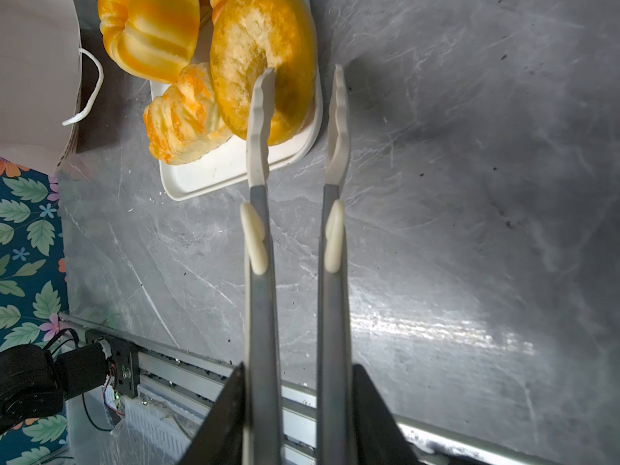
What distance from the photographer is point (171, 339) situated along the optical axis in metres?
0.36

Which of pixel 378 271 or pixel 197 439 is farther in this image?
pixel 378 271

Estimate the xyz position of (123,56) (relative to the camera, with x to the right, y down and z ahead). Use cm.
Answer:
(-14.6, -12.9, 21.0)

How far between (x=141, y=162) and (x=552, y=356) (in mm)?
438

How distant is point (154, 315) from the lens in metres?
0.39

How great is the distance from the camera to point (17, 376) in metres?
0.35

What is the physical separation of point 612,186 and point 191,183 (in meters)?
0.32

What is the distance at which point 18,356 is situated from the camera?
36.9cm

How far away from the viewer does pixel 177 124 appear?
0.23 m

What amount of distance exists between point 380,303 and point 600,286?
0.340 ft

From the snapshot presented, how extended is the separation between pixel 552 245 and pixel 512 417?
0.09 m

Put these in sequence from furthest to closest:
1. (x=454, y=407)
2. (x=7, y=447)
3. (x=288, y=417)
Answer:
(x=7, y=447), (x=288, y=417), (x=454, y=407)

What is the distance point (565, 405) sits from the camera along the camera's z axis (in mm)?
146

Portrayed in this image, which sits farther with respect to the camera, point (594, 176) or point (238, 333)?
point (238, 333)

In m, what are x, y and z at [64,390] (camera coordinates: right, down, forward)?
(-0.345, 0.206, 0.397)

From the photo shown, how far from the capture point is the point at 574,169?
0.440ft

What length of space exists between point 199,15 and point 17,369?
457mm

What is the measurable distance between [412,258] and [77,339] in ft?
2.07

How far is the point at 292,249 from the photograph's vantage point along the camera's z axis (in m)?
0.23

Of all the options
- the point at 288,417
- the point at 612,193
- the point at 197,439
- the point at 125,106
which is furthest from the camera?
the point at 125,106

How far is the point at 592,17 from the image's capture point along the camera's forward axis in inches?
4.92

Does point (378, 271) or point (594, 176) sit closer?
point (594, 176)

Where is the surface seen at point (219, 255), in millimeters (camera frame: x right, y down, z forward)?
(-93, 21, 291)
